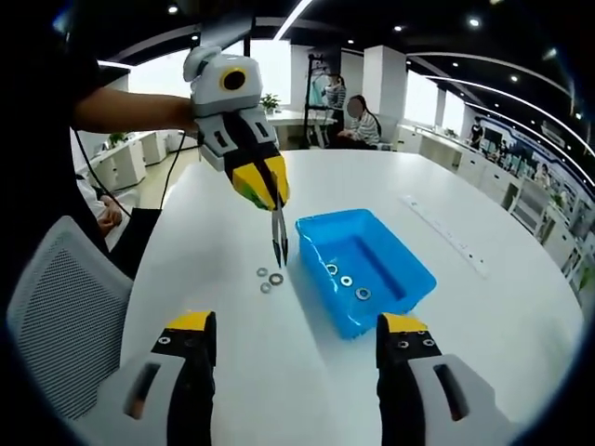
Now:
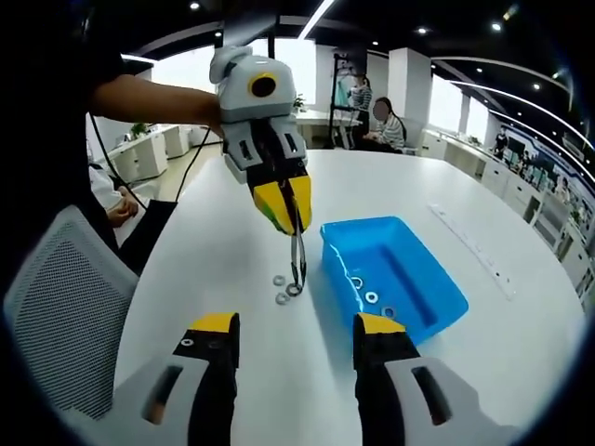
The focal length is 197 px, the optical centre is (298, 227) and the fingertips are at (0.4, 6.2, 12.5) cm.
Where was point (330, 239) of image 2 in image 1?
[305, 231]
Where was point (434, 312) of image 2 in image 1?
[404, 290]
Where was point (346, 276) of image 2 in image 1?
[322, 263]
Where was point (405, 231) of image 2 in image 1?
[375, 222]
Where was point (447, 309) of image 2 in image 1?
[416, 287]
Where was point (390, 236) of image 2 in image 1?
[362, 227]
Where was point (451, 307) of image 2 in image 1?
[419, 284]
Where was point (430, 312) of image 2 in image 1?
[401, 290]
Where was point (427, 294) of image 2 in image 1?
[397, 274]
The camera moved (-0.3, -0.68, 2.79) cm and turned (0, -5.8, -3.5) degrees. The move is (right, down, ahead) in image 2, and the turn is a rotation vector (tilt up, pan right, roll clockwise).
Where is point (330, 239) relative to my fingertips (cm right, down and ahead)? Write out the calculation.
In image 1: (305, 231)
Lens distortion: small
Corrected for the turn = (305, 231) rotated by (0, 5.8, 3.5) degrees = (325, 232)
Shift in y = 232 - 239 = -7 px, too small to triangulate
Depth ≈ 24.7 cm
Right of the camera = (x - centre x) * depth / focal length = (330 - 298) * 24.7 / 197 = 4.0 cm
Down from the camera = (y - centre y) * depth / focal length = (239 - 227) * 24.7 / 197 = 1.5 cm
From the fingertips = (right, down, depth) - fingertips = (4.0, 1.5, 24.7) - (0.4, 6.2, 12.5) = (3.6, -4.7, 12.2) cm
Between the fingers? no
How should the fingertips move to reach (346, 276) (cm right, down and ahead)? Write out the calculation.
In image 1: (322, 263)
Lens distortion: too large to triangulate
Depth ≈ 18.0 cm
Right of the camera ≈ 4.6 cm
Down from the camera ≈ 4.7 cm
From the fingertips = (right, down, depth) - fingertips = (4.6, 4.7, 18.0) - (0.4, 6.2, 12.5) = (4.2, -1.5, 5.5) cm
Between the fingers? no
